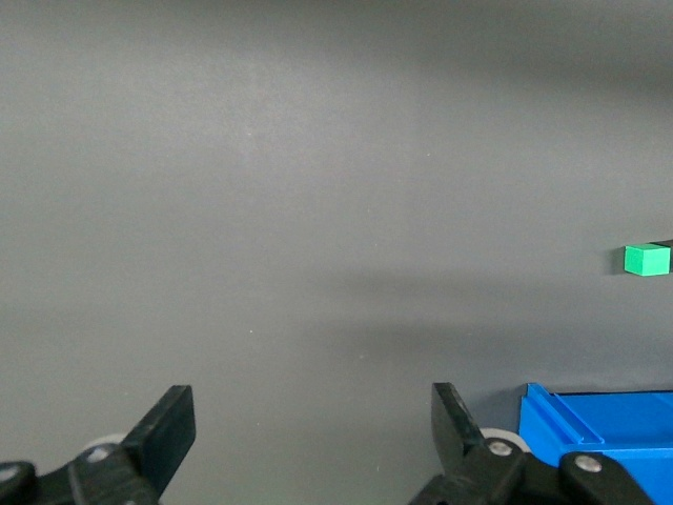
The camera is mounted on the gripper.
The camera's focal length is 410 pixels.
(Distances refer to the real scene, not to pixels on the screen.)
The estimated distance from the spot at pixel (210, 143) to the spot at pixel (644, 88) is fifty-six centimetres.
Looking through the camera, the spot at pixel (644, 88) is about fifty-two centimetres away.
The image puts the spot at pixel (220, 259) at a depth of fifty-five centimetres.
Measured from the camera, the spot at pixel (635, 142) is fifty-three centimetres away.
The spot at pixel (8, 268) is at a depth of fifty-five centimetres.
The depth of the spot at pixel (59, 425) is fifty-nine centimetres.
